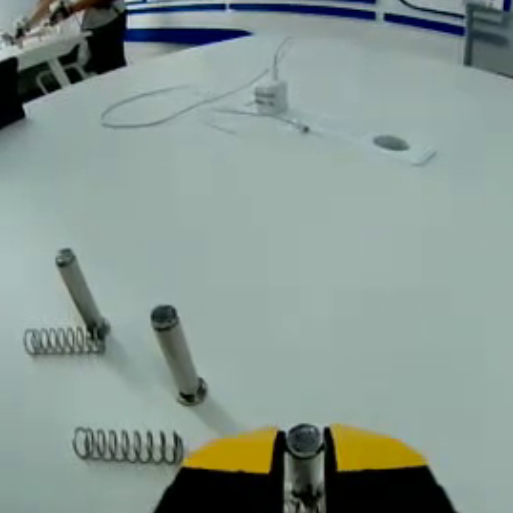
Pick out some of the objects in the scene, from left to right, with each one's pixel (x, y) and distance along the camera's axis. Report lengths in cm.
- metal spring: [61, 340]; 20.2 cm
- metal spring: [142, 447]; 15.5 cm
- white power adapter: [271, 96]; 47.5 cm

